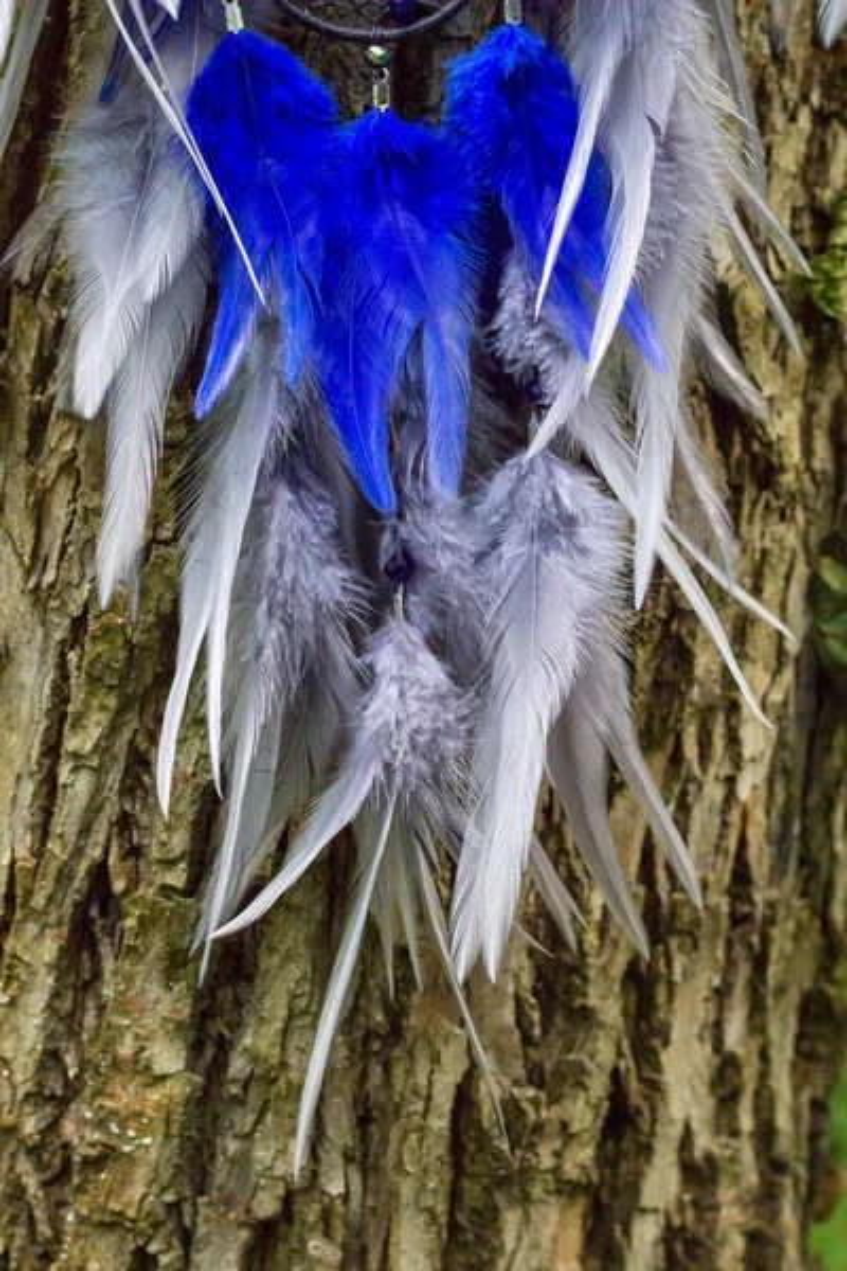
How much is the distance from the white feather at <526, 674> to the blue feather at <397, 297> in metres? 0.099 m
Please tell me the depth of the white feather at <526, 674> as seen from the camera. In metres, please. 0.448 m
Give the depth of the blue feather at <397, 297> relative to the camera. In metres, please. 0.442 m
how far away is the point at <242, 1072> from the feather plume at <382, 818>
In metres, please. 0.088 m
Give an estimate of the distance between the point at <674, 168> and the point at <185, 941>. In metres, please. 0.240 m
